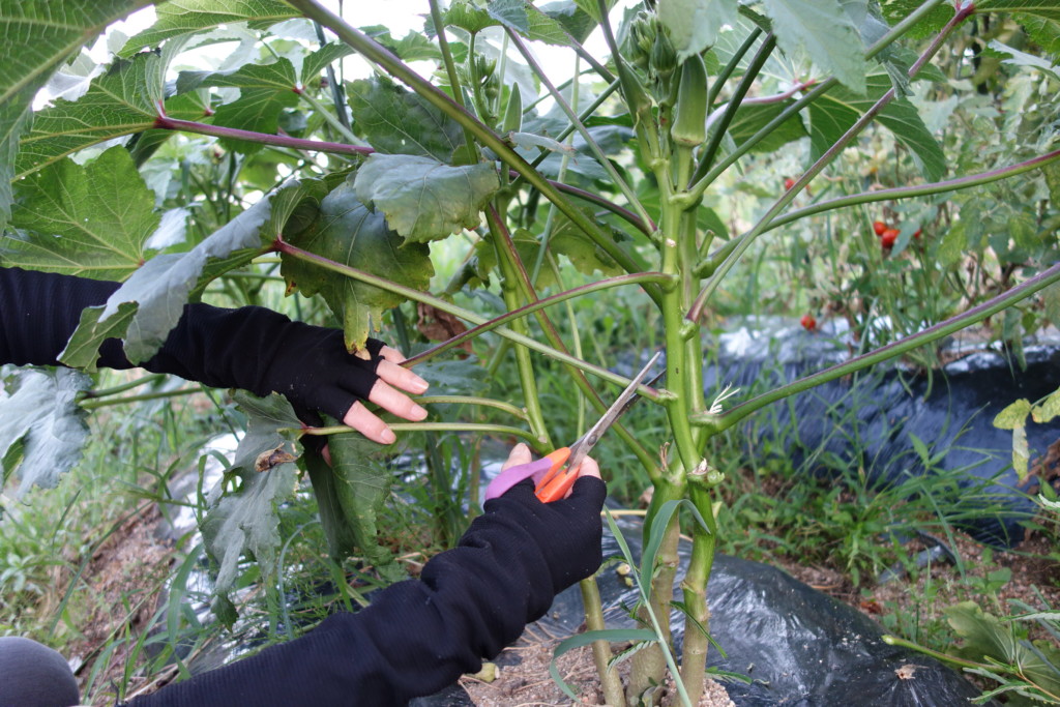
How long is the metal scissor blade at (610, 415) physically? Reply in plain English. Answer: Based on the photo, the length of the metal scissor blade at (610, 415) is estimated at 10.9cm.
I want to know how far the thick green stem at (562, 348) is from the camera. Reply in plain English. Answer: The thick green stem at (562, 348) sits 84.7cm from the camera.
